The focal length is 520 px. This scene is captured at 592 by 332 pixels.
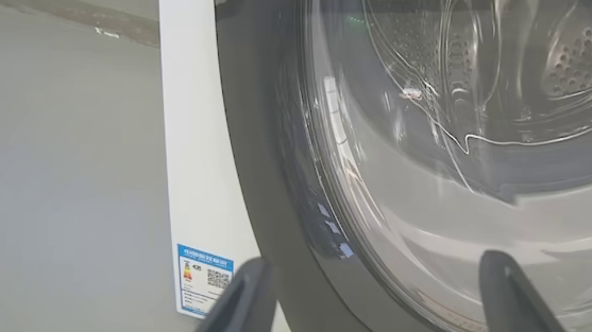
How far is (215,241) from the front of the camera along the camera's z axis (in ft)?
1.917

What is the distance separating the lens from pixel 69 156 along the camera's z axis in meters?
0.936

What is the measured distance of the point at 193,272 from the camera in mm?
620

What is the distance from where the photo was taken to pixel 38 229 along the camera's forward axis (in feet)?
2.581

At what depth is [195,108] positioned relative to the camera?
1.670 ft

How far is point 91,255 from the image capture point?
75.7 cm

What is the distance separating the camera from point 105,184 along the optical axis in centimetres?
88.8

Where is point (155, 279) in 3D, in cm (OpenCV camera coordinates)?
(-17.8, 14.7, 72.5)

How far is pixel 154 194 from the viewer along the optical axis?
34.22 inches

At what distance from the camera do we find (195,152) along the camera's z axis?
535mm
